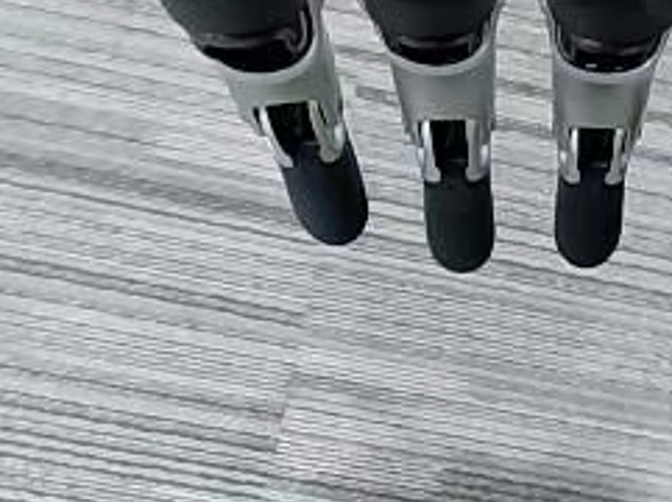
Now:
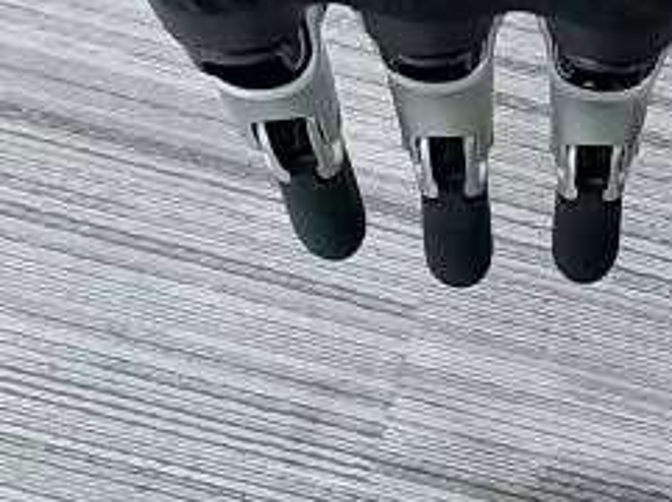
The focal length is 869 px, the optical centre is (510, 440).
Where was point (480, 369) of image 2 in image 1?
[375, 374]
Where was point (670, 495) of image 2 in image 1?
[578, 490]
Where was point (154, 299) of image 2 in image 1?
[17, 321]
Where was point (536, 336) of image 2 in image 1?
[431, 336]
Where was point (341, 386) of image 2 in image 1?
[227, 400]
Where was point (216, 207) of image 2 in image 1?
[80, 220]
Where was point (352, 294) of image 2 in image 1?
[234, 304]
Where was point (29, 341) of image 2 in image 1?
out of view
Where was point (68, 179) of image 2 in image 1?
out of view
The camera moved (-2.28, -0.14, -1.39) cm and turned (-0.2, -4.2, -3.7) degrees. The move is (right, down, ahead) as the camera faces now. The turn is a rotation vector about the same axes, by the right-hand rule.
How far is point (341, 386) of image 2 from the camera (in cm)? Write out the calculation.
In image 1: (227, 400)
Lens distortion: small
Without the rotation = (227, 400) rotated by (0.2, 4.2, 3.7) degrees = (299, 382)
Parallax in x = 299 − 341 = -42 px
Pixels from centre = 299 − 510 = -211 px
Depth = (focal length × move right − pixels from centre × move ahead) ÷ parallax = (869 × (-2.28) − (-211) × (-1.39)) ÷ (-42) = (-1981.32 − 293.29) ÷ (-42) = -2274.61 ÷ (-42) = 54.2 cm
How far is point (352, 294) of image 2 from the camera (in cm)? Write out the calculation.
In image 1: (234, 304)
Lens distortion: small
Without the rotation = (234, 304) rotated by (0.2, 4.2, 3.7) degrees = (312, 288)
Parallax in x = 312 − 352 = -40 px
Pixels from centre = 312 − 510 = -198 px
Depth = (focal length × move right − pixels from centre × move ahead) ÷ parallax = (869 × (-2.28) − (-198) × (-1.39)) ÷ (-40) = (-1981.32 − 275.22) ÷ (-40) = -2256.54 ÷ (-40) = 56.4 cm
